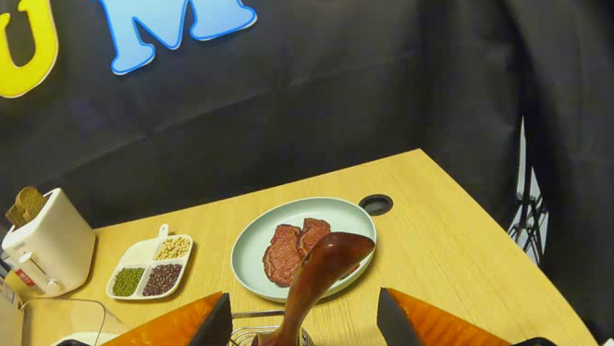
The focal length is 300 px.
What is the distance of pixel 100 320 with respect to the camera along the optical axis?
324 millimetres

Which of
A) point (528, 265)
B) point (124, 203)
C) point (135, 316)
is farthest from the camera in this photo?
point (124, 203)

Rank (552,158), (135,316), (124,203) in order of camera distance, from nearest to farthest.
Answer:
(135,316), (552,158), (124,203)

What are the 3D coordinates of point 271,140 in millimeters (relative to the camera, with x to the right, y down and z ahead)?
(-79, -82, 650)

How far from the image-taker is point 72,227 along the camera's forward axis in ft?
1.513

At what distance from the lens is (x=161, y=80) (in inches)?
22.12

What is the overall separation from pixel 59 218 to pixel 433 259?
0.645 m

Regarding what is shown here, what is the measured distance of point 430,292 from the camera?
0.916 ft

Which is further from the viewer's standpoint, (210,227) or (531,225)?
(531,225)

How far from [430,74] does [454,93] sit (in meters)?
0.074

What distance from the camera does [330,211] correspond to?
433mm

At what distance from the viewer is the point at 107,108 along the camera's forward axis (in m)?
0.553

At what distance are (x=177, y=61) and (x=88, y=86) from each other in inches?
9.09

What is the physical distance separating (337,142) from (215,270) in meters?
0.409

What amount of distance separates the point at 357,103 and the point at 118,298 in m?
0.625

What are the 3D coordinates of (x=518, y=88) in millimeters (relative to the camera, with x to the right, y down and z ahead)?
(482, -219, 524)

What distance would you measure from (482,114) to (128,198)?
34.88 inches

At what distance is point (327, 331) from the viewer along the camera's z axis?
0.883 feet

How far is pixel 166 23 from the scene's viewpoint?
514 millimetres

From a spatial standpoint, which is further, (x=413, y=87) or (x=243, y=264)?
(x=413, y=87)

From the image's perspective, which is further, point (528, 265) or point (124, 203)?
point (124, 203)

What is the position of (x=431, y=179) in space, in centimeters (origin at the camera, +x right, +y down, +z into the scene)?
(20.8, 1.3, 46.8)

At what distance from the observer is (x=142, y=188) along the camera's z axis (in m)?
0.645
